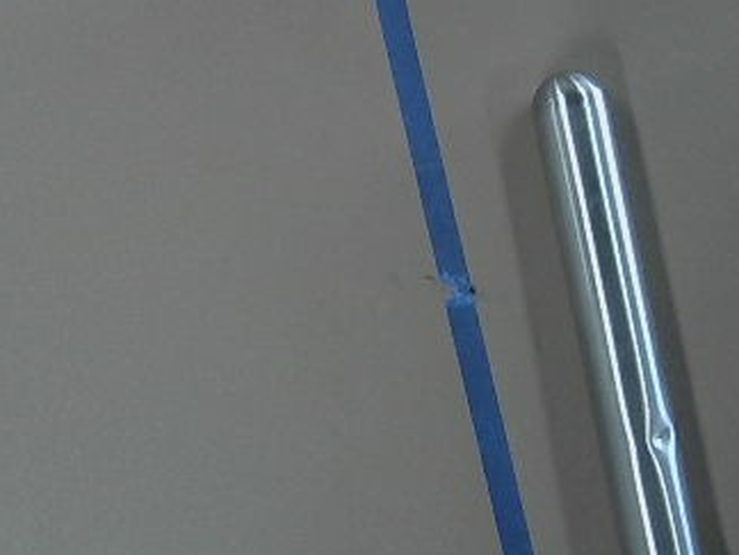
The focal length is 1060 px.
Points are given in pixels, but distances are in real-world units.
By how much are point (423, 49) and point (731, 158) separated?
0.362 feet

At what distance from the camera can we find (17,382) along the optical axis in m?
0.359

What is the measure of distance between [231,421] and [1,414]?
0.078 m

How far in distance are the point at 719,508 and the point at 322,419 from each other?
0.137 meters

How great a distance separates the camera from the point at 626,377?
13.73 inches

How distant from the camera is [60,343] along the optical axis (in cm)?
35.9

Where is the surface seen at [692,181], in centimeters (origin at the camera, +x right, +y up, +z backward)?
(10.9, 3.2, -35.9)

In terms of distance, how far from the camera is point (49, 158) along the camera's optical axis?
354 millimetres

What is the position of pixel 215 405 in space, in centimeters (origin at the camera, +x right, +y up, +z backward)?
(-5.2, -4.3, -36.1)

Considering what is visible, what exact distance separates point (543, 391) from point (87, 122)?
0.586ft

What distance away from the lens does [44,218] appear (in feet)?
1.167

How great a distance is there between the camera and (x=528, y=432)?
0.364m

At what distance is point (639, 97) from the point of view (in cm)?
35.7

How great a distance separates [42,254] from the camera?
1.170 feet

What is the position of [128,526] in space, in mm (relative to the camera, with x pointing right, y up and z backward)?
(-81, -83, -364)

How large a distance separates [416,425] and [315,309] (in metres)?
0.052

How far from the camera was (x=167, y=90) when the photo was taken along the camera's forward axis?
1.160 feet

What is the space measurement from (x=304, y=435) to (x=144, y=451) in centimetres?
5.4
